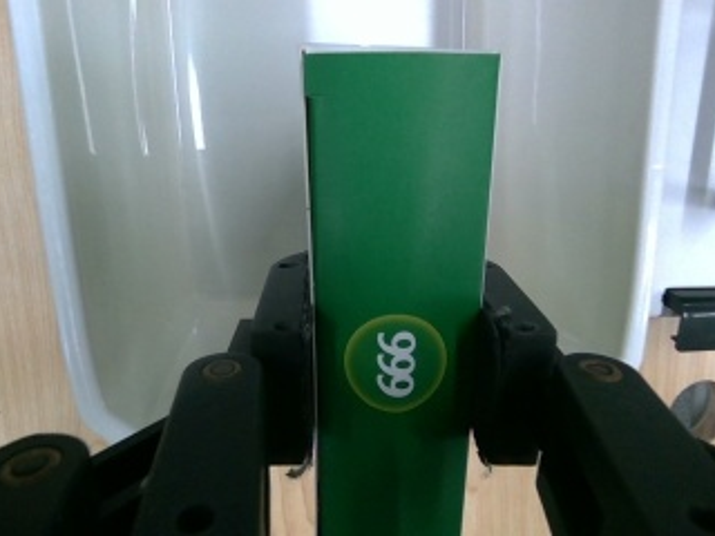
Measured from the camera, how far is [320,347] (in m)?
0.085

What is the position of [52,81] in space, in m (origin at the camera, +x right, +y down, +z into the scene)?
(-0.076, -0.047, 0.118)

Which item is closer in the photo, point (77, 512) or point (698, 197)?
point (77, 512)

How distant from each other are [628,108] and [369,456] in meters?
0.135

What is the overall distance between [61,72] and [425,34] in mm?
182

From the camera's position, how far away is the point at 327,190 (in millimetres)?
79

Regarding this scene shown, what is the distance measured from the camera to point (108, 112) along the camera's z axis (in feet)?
0.754

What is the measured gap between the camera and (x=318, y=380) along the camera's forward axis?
0.286 feet

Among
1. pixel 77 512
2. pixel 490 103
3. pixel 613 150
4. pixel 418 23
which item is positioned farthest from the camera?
pixel 418 23

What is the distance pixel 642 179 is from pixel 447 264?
4.10 inches

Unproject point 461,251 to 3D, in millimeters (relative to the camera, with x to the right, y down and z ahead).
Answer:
(17, -3, 82)

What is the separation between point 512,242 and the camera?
27.8cm

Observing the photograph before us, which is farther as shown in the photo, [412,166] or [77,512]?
[412,166]

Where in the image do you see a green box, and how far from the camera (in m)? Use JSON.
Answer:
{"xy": [398, 336], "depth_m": 0.084}

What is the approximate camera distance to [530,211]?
0.276m

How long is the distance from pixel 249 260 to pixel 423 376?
0.188 meters

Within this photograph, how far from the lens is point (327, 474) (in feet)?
0.297

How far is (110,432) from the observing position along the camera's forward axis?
13.8 cm
